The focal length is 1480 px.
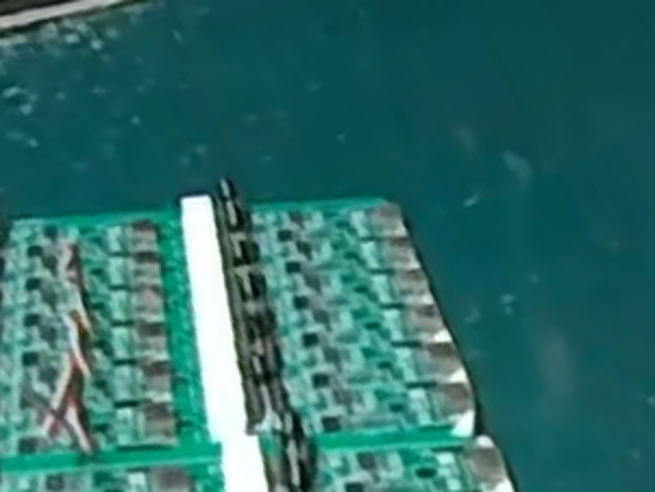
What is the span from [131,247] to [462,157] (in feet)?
0.336

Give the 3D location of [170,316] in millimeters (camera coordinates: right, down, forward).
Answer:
(-37, 17, 346)

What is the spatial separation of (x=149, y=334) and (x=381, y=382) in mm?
55

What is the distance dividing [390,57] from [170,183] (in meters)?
0.097

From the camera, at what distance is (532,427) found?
31.5 centimetres

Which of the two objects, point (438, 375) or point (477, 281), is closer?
point (438, 375)

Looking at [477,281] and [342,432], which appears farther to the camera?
[477,281]

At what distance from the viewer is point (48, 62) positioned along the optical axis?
1.575 feet

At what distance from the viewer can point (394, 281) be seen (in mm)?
359

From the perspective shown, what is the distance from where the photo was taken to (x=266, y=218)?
1.257 feet

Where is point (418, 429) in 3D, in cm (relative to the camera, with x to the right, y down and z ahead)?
(1.9, 3.9, 31.1)

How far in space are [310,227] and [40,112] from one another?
108 mm

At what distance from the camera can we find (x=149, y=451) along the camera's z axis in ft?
0.994

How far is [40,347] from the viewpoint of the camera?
335mm

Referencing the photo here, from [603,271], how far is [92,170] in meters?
0.145

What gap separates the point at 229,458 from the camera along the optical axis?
29.9 centimetres

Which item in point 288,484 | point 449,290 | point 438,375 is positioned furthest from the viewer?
point 449,290

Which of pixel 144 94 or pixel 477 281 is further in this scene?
pixel 144 94

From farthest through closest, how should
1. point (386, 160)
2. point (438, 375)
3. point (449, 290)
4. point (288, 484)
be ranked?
point (386, 160) > point (449, 290) > point (438, 375) > point (288, 484)

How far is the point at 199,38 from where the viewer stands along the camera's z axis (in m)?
0.495

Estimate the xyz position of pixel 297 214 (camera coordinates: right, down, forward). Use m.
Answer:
(-0.008, -0.008, 0.387)

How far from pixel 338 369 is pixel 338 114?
0.133 m

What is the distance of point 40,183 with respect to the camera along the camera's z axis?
40.7 centimetres
